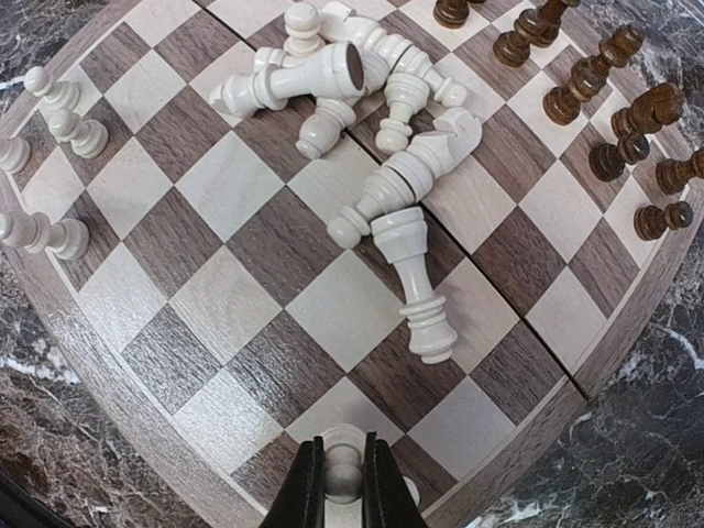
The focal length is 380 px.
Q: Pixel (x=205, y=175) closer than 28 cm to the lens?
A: Yep
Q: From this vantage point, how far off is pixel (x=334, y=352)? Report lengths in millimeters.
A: Approximately 124 mm
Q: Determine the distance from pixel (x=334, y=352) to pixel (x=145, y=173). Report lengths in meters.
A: Approximately 0.097 m
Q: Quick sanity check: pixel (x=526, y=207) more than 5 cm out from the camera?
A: Yep
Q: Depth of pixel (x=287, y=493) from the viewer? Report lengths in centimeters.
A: Approximately 6.7 cm
